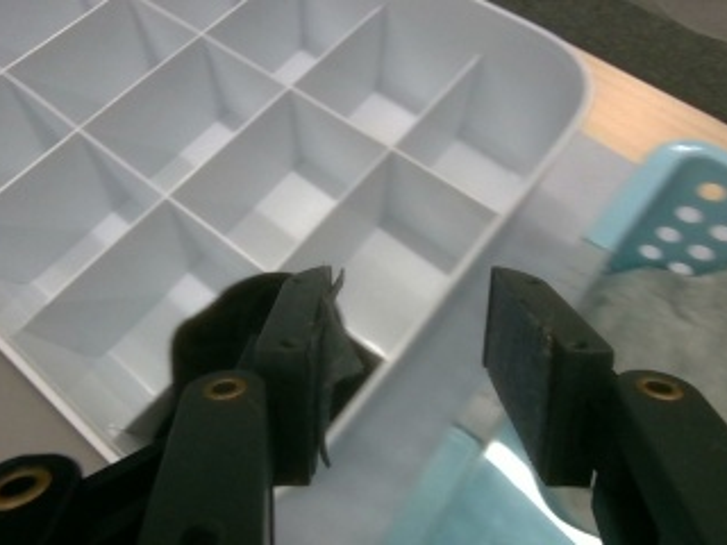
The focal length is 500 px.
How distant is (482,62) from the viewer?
0.248 m

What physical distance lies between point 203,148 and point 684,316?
0.261 metres

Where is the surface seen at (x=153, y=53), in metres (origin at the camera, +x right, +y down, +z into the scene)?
(-0.129, -0.135, 0.303)

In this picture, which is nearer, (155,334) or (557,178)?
(155,334)

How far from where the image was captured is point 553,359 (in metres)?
0.071

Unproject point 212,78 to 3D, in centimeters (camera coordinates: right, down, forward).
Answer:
(-8.4, -10.8, 27.4)

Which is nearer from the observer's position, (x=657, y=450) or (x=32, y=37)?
(x=657, y=450)

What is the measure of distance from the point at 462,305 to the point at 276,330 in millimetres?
177

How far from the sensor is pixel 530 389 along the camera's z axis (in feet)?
0.256

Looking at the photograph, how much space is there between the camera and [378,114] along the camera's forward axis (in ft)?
0.978

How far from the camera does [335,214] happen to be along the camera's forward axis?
0.211m

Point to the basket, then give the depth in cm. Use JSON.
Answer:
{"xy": [723, 205], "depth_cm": 19.3}

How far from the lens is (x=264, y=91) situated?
25.4 cm

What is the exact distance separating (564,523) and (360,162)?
18.5 cm

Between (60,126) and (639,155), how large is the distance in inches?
12.96

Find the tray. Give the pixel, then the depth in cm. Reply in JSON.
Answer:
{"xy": [166, 137], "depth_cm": 27.3}

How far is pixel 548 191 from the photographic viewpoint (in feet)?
0.902

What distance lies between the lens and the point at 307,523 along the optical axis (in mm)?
207

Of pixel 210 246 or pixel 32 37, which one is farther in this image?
pixel 32 37
